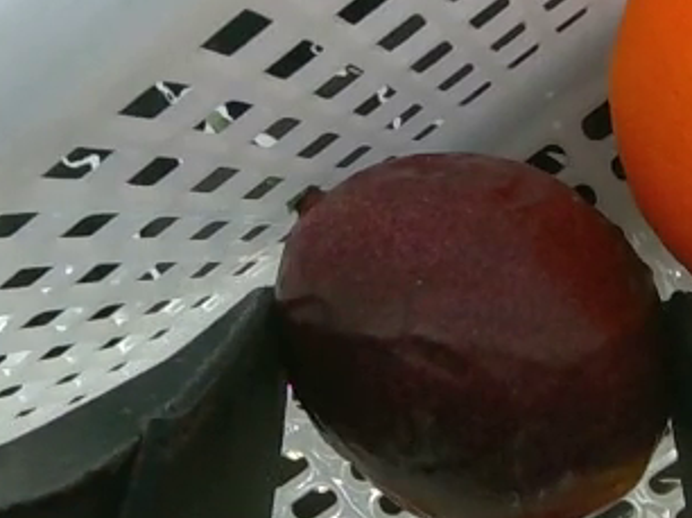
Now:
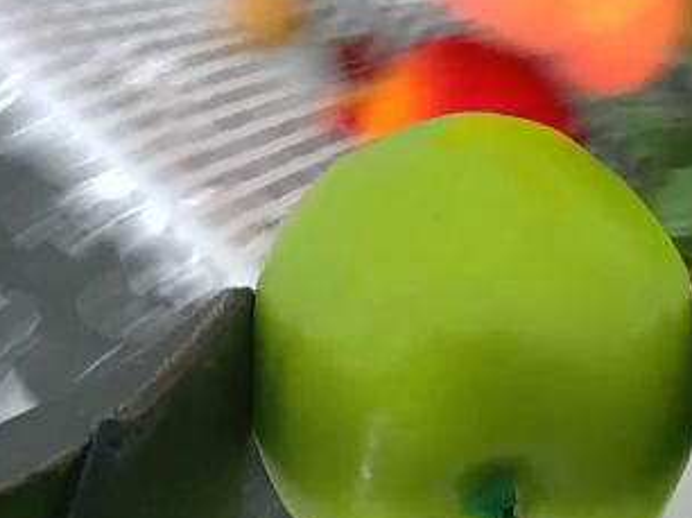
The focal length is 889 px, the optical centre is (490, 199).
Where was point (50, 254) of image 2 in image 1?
out of view
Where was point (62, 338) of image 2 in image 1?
out of view
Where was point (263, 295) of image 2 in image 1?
moved
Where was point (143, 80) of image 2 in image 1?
out of view
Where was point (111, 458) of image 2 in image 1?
on the gripper
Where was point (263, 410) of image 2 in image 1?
on the gripper
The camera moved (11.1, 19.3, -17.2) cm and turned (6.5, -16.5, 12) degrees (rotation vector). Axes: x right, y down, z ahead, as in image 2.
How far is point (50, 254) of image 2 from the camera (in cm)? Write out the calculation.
Same point in image 1: out of view, so can't triangulate
Depth ≈ 40.4 cm
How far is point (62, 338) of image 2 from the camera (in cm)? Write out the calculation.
Same point in image 1: out of view, so can't triangulate
Depth ≈ 40.7 cm
